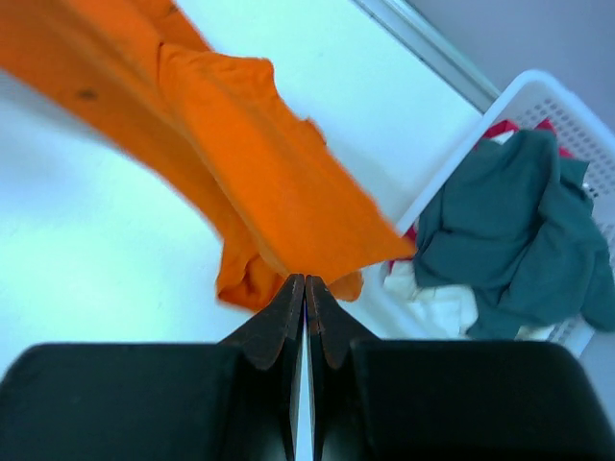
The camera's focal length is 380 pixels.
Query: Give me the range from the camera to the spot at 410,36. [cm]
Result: Around 53 cm.
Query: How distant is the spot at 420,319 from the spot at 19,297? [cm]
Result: Best guess: 46 cm.
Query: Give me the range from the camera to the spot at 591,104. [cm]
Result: It's 47 cm away.
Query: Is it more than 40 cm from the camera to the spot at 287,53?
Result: yes
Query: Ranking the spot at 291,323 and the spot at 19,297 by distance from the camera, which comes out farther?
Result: I'd go with the spot at 19,297.
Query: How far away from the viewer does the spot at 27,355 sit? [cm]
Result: Somewhere near 3 cm.
